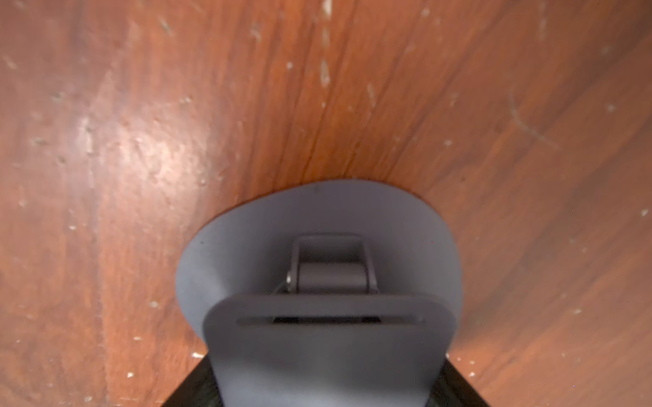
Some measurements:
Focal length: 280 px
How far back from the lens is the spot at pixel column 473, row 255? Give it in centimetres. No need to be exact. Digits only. 8
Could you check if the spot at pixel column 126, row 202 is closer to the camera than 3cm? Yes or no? No
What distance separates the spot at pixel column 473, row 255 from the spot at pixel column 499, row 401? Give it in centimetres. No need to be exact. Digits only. 9
